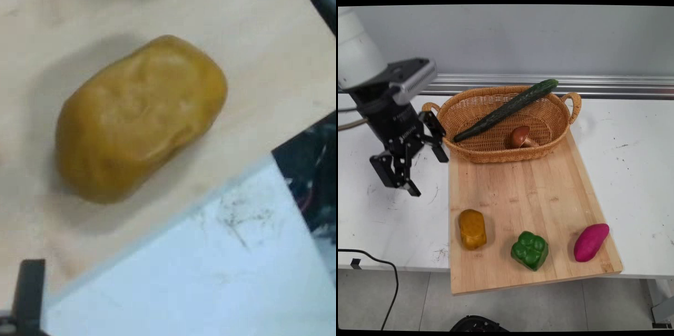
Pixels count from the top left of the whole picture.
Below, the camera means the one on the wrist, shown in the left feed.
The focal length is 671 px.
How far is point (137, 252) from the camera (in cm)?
36.2
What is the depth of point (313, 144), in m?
0.763
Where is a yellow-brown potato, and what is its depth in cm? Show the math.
Position in the image: (141, 118)
Opposite edges: (60, 177), (209, 56)
Size in the image = √((209 - 60)² + (177 - 56)²) = 192 px
True size ≈ 9.1 cm
Distance from the camera = focal length · true size / size in the image = 671 · 9.1 / 192 = 31.8 cm
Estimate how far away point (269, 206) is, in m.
0.372
